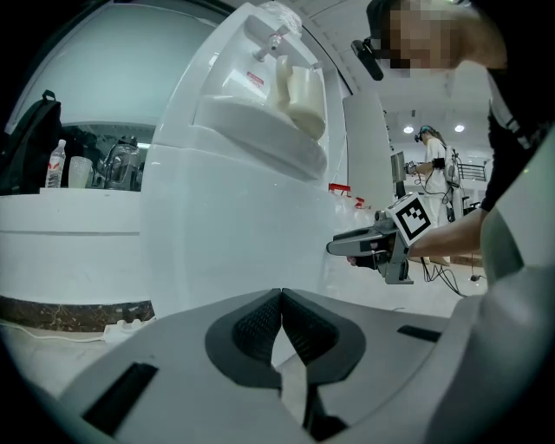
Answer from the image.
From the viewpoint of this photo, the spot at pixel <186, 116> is 0.080 metres away.
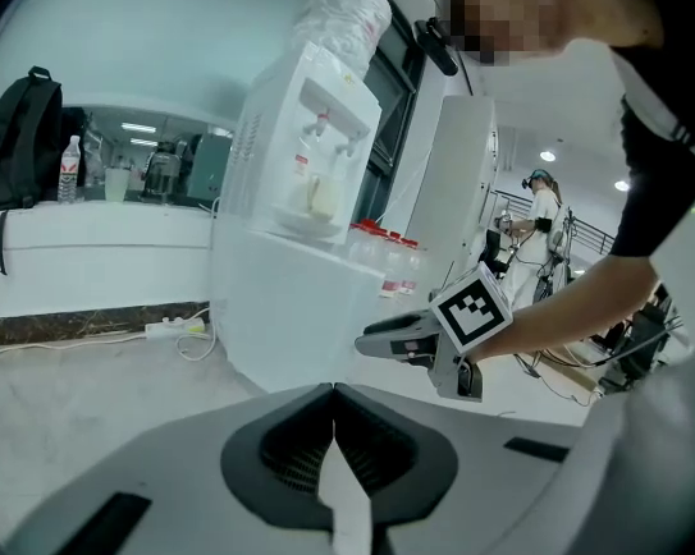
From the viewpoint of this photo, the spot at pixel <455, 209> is 1.286 metres away.
